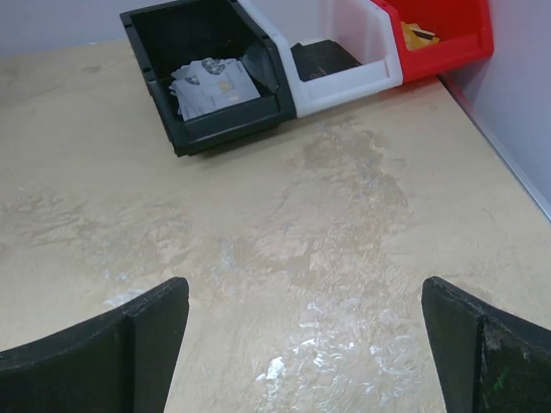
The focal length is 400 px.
> If I flick the black bin @ [172, 34] sideways toward whichever left-or-right border of the image is farthest, does it go right or left?
Right.
> Would it be wrong to say the part of the black bin @ [172, 34] is in the right half of the picture?
Yes.
